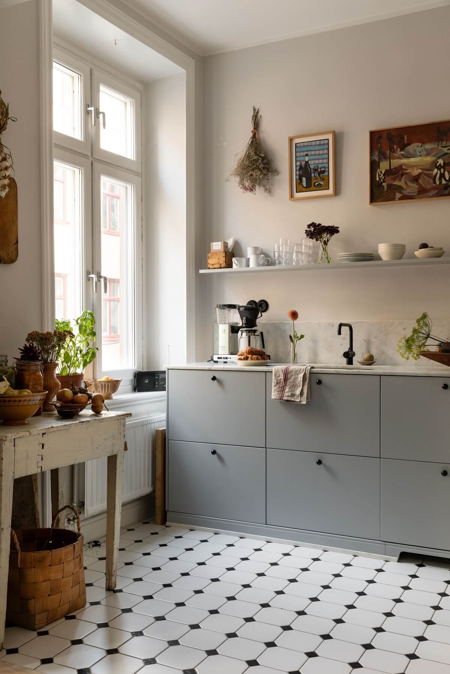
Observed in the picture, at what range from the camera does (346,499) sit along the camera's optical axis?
129 inches

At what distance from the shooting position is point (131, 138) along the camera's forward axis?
4250mm

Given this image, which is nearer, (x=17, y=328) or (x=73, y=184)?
(x=17, y=328)

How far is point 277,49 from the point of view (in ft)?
13.3

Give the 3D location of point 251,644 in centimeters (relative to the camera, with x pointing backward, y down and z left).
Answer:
(-232, 115, -10)

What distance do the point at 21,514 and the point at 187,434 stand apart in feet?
3.83

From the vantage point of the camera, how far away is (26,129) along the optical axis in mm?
2912

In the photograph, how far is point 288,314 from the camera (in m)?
3.85

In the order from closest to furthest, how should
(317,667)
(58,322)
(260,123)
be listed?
(317,667) < (58,322) < (260,123)

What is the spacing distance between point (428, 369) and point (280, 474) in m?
0.98

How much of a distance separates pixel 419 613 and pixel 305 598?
1.56ft

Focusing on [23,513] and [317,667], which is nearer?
[317,667]

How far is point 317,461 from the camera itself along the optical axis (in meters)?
3.34

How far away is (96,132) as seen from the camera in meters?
3.84

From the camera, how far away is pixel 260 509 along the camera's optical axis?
3.50 metres

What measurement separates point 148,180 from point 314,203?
1196 millimetres

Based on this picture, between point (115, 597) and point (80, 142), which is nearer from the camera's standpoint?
point (115, 597)

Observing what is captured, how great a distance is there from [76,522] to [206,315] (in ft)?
5.80

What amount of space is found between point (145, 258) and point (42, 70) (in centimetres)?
159

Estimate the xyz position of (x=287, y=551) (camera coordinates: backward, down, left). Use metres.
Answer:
(-3.33, 1.15, -0.34)

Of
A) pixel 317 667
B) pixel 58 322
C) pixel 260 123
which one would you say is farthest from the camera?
pixel 260 123

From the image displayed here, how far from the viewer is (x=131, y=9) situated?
11.9 feet

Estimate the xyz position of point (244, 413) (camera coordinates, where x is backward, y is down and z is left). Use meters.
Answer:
(-3.55, 0.44, -0.11)
